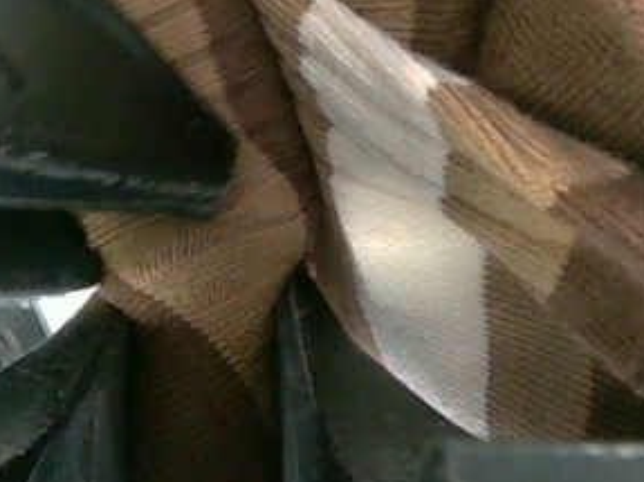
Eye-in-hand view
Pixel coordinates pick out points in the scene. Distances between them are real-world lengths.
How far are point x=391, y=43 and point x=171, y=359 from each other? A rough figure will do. 0.05 m.
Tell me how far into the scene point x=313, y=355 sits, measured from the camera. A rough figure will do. 0.10 m.
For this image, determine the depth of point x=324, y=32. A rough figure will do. 0.10 m.
